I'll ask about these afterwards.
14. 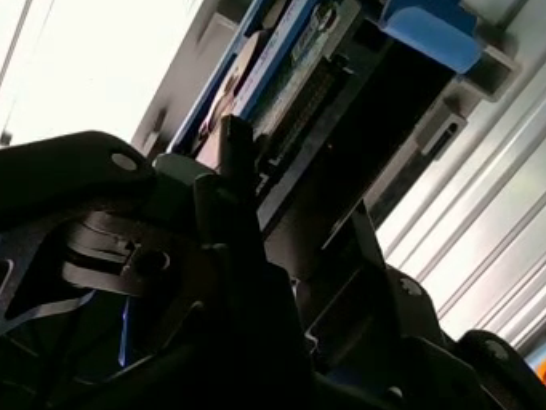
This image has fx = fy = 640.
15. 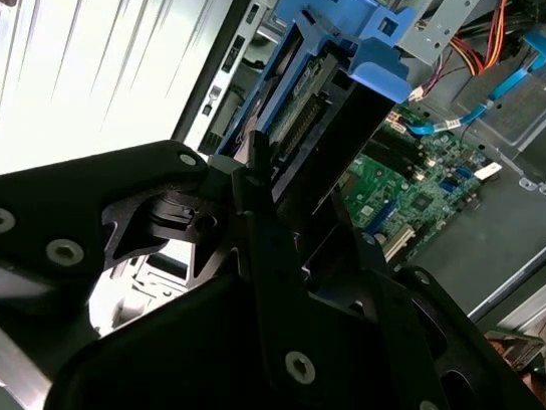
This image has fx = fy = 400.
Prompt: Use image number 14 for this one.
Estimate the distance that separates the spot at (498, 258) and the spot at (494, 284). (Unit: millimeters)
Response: 27 mm

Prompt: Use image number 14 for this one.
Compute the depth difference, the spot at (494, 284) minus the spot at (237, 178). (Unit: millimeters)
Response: 438 mm

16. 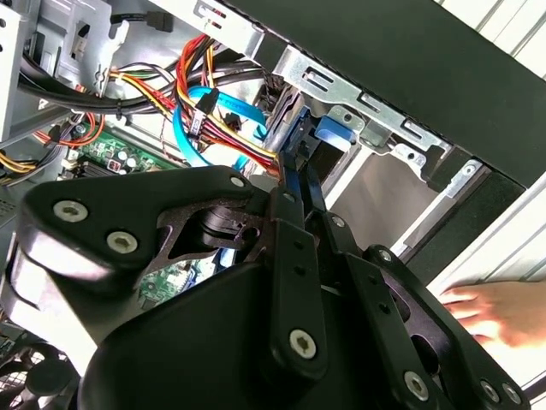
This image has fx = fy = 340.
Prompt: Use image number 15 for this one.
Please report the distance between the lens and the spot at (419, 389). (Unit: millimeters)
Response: 75 mm

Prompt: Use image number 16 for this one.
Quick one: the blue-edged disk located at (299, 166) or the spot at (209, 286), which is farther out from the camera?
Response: the blue-edged disk located at (299, 166)

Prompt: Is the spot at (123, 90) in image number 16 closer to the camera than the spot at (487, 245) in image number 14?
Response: yes

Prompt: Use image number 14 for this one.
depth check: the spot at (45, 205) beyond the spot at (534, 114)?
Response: no

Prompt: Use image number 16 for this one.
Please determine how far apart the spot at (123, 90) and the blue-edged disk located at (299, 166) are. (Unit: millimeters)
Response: 210 mm

